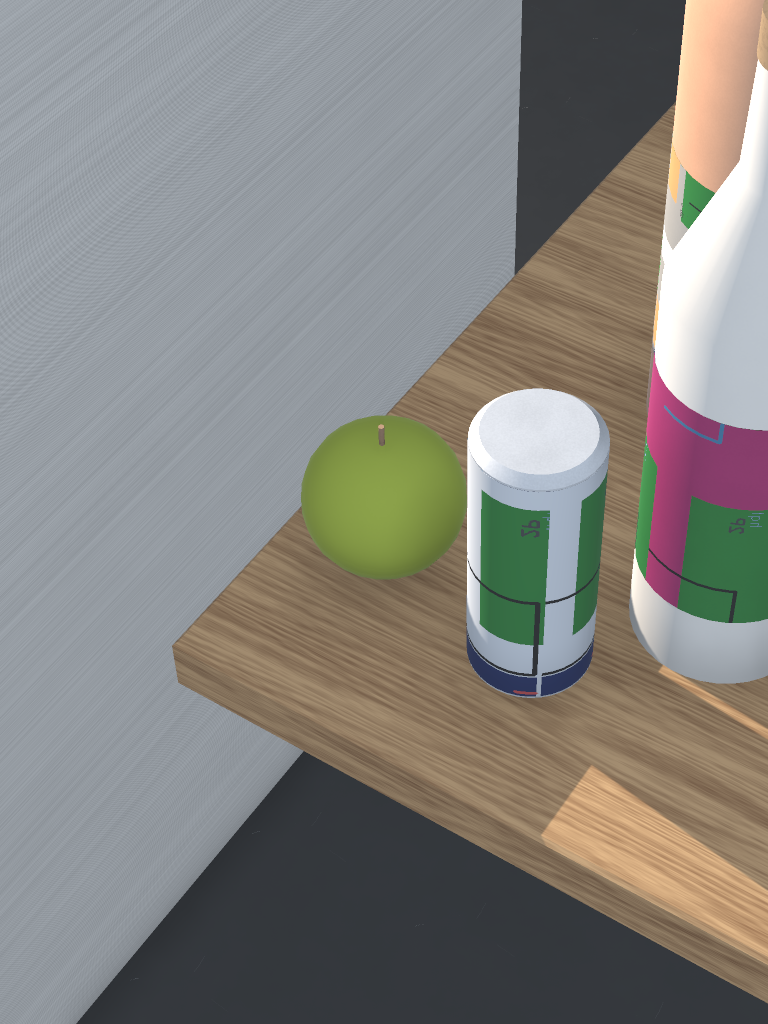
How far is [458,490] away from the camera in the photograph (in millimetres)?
842

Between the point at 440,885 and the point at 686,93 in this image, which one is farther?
the point at 440,885

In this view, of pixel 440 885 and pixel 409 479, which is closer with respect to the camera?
pixel 409 479

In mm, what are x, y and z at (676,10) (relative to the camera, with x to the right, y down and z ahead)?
(372, -637, 2532)

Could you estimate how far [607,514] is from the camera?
0.893 meters

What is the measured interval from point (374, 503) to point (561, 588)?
9.6 centimetres

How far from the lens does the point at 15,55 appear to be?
1.053m

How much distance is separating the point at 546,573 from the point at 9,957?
2.732 feet

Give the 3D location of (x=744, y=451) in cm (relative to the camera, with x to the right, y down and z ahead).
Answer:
(13.1, -2.2, 72.6)

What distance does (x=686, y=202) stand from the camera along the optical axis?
2.686 feet

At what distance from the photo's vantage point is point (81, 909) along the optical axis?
1529 mm

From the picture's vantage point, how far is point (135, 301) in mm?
1248

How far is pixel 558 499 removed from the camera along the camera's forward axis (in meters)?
0.732

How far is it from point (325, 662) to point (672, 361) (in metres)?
0.212

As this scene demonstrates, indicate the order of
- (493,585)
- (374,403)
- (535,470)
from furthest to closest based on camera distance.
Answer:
(374,403) > (493,585) > (535,470)

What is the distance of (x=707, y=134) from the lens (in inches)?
30.90

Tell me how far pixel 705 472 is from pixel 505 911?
0.985 m
